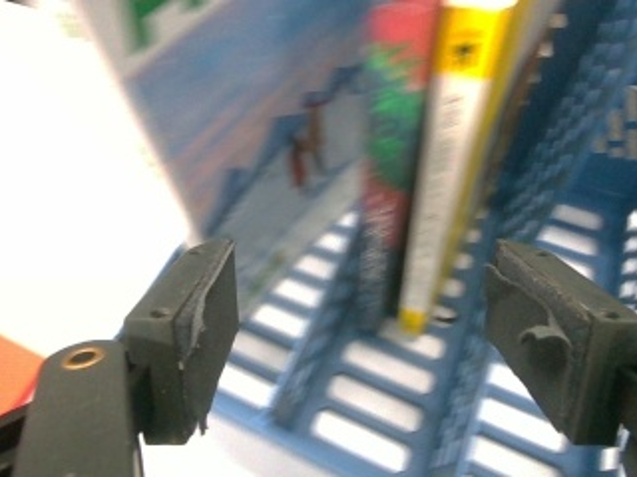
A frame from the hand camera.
<question>distance from camera to the spot at [10, 305]?</question>
<answer>The depth is 311 mm.</answer>
<question>What's the range from the camera to the spot at [397, 189]?</question>
<answer>154 mm.</answer>
<question>Which is nearer in depth, the spot at [339, 241] or the spot at [213, 150]?</question>
<answer>The spot at [213, 150] is closer.</answer>
<question>Let me know the depth of the spot at [130, 299].</question>
<answer>309 mm or so.</answer>
<question>Depth of the spot at [377, 58] from the viewer?</question>
<answer>The camera is 112 mm from the spot at [377, 58].</answer>
<question>What's the depth to the spot at [265, 132]?</question>
<answer>The depth is 224 mm.</answer>
